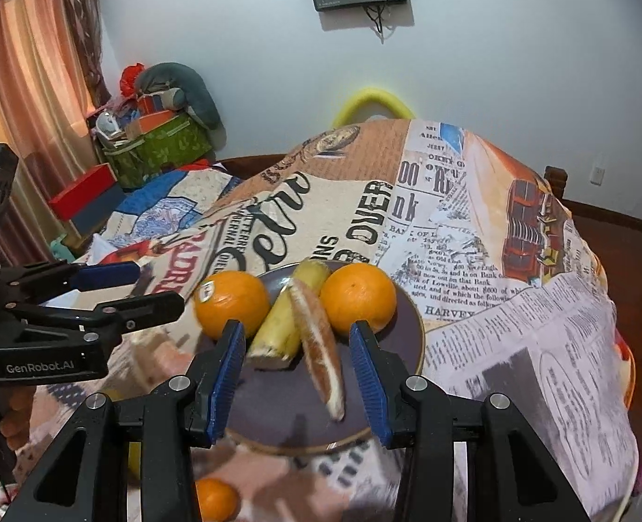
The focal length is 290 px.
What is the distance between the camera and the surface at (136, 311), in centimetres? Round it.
13 centimetres.
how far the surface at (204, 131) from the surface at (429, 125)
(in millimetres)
1471 millimetres.
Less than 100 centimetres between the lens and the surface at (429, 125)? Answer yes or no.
Yes.
